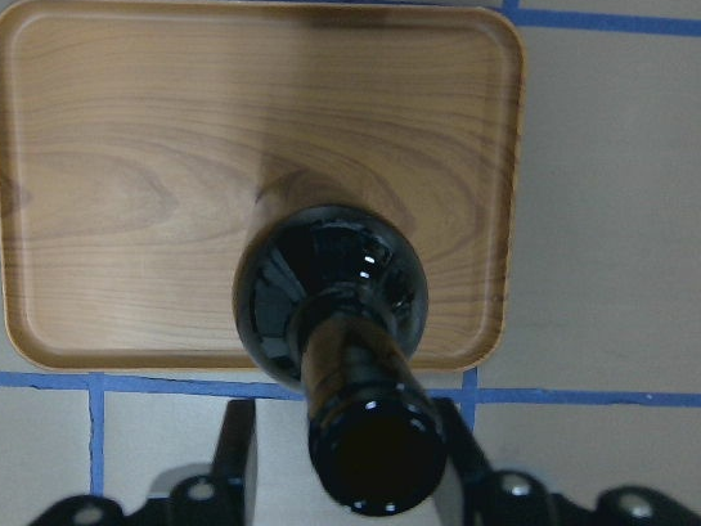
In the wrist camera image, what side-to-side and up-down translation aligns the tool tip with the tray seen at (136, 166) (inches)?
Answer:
left: 4.2 in, then up: 2.7 in
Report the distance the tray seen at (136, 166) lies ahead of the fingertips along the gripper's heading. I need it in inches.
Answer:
~8.1 in
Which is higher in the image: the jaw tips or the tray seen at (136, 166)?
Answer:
the tray seen at (136, 166)
